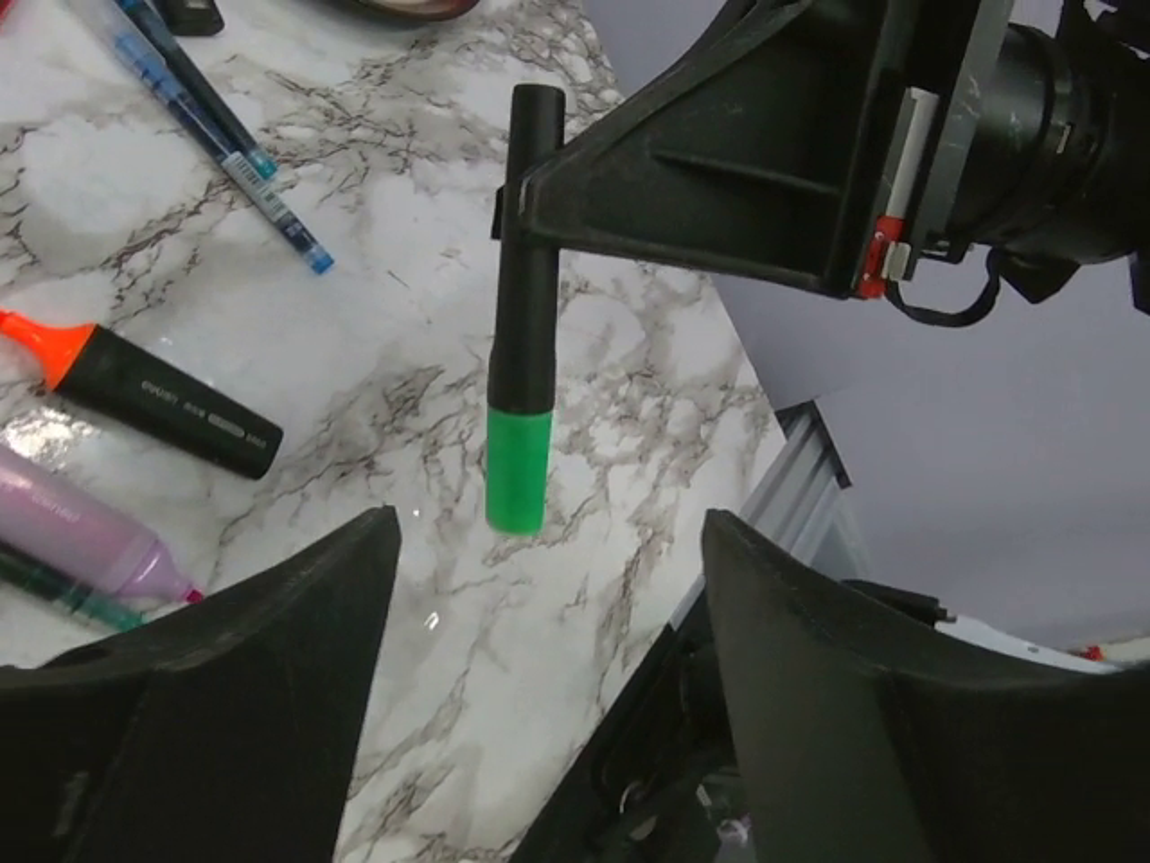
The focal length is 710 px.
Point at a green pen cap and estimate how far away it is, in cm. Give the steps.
Pixel: (516, 439)
Edges: (487, 471), (547, 471)
Size in the image = 547 - 487 = 60 px
Physical size ≈ 1.4 cm
Depth = focal length * physical size / size in the image = 710 * 1.4 / 60 = 16.6 cm
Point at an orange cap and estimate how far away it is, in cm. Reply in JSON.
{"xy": [54, 346], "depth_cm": 22.7}
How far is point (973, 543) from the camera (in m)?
0.637
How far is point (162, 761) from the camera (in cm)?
7.1
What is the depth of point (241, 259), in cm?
29.2
